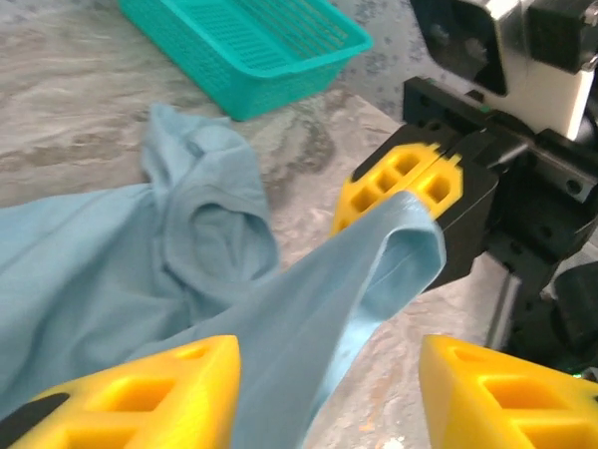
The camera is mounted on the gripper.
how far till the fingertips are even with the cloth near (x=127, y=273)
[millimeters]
About 214 millimeters along the axis.
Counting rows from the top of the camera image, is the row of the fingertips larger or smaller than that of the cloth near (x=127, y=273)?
The row number is larger for the fingertips.
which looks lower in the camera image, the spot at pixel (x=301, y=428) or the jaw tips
In the camera image, the spot at pixel (x=301, y=428) appears lower than the jaw tips.
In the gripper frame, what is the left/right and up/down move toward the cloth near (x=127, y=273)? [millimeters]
Shift 177 millimeters to the left and 126 millimeters down.
